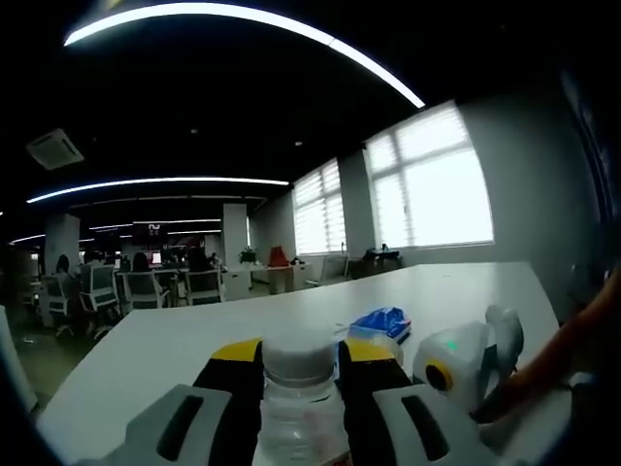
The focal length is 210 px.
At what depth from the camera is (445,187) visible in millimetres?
1974

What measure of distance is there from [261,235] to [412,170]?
4466mm

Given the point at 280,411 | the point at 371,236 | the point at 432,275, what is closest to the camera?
the point at 280,411

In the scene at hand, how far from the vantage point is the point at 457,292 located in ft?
2.13

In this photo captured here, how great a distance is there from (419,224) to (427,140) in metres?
1.14

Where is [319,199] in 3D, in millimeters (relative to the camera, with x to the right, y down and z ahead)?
(249, -924, 4062)

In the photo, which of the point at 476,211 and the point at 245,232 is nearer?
the point at 476,211

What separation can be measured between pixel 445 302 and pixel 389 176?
2540mm

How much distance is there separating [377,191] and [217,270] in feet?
8.13

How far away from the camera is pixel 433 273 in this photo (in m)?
1.18

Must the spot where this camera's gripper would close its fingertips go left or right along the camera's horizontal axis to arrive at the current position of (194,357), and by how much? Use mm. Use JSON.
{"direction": "left", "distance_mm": 246}

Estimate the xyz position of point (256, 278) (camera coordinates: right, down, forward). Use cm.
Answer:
(-118.7, 76.2, 470.2)

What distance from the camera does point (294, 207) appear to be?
4.84m

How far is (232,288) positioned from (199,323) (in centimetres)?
256.7

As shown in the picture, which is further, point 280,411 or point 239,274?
point 239,274

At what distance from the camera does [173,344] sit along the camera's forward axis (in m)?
0.41

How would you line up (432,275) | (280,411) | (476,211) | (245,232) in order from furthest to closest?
1. (245,232)
2. (476,211)
3. (432,275)
4. (280,411)

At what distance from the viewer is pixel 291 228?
488.1 centimetres

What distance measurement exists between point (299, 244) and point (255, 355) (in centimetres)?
464.9

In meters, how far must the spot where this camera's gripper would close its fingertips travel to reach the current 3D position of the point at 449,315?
0.56

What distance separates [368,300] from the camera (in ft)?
2.55

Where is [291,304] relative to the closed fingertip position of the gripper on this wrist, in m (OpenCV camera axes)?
(-0.063, 0.196, 0.718)

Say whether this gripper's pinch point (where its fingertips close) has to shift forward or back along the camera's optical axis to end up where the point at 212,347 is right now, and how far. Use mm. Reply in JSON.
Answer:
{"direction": "forward", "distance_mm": 299}

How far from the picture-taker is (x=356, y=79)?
1.75 m

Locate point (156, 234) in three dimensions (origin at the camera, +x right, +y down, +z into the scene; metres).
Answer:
(-2.369, -0.176, 2.610)

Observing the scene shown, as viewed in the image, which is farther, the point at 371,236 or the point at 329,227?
the point at 329,227

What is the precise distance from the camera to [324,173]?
3.93 meters
